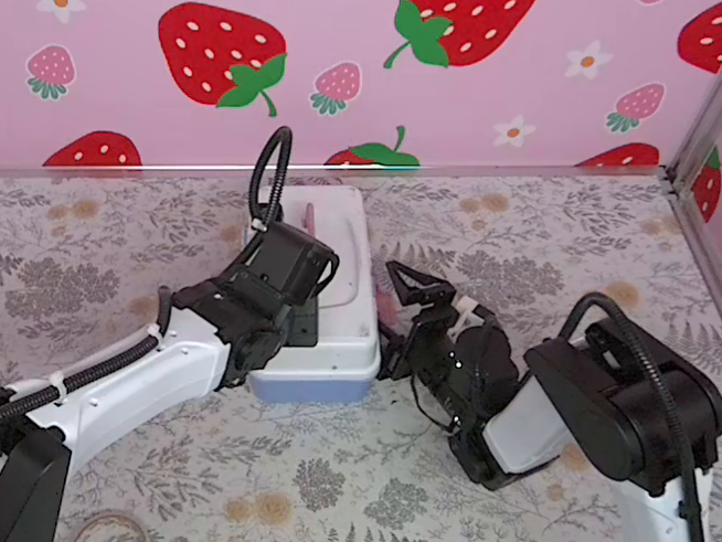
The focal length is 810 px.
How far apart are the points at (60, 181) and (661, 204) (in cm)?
91.0
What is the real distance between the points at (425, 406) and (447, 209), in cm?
34.0
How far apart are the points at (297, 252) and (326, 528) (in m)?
0.37
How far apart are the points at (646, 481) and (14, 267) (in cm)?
83.7
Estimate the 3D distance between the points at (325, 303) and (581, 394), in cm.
36.1
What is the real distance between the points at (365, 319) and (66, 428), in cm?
48.8
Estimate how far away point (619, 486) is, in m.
0.62
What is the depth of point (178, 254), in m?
1.15
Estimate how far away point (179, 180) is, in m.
1.24
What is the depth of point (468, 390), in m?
0.85
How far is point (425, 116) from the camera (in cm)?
121.0
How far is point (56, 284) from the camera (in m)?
1.11
